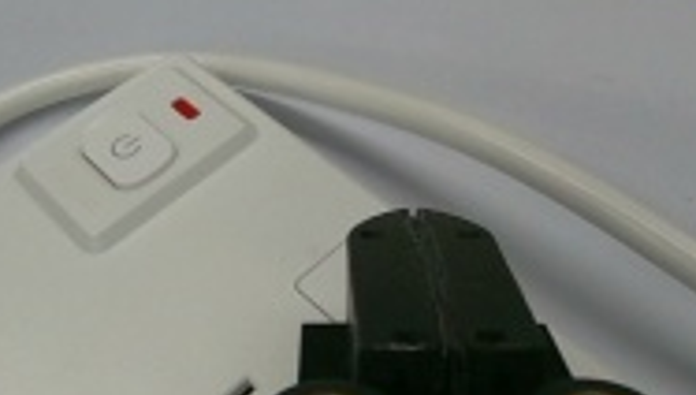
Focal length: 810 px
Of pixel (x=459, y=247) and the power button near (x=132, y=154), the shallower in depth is pixel (x=459, y=247).
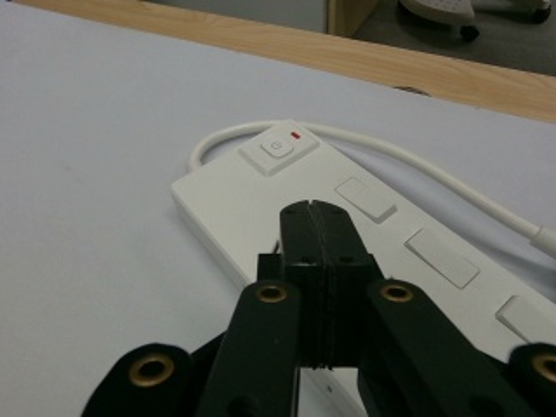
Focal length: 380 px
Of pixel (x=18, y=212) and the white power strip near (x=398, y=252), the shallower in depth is the white power strip near (x=398, y=252).
